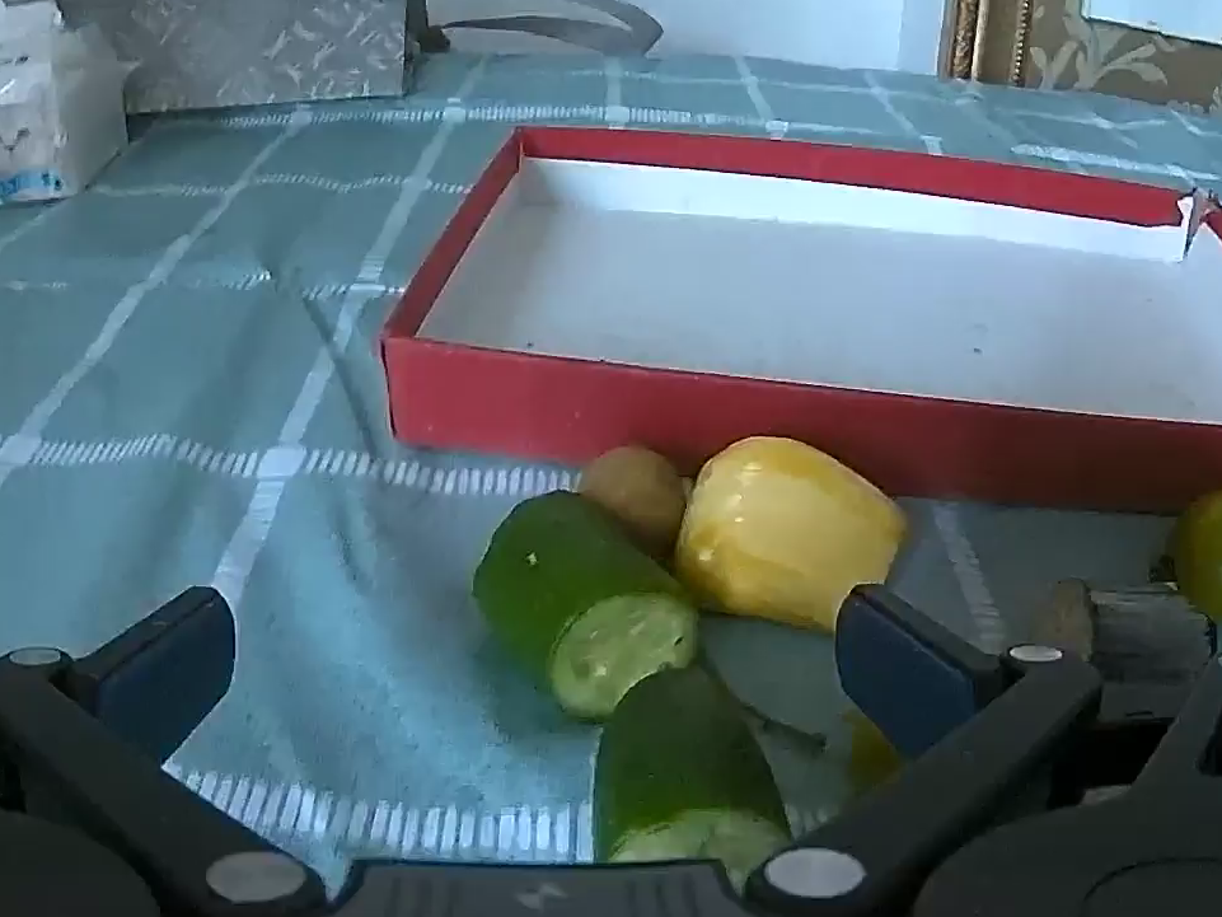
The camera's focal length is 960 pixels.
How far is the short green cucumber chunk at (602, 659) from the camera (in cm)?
18.8
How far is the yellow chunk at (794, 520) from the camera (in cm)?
21.2
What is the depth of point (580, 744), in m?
0.177
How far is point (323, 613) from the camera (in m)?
0.208
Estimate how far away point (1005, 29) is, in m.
0.695
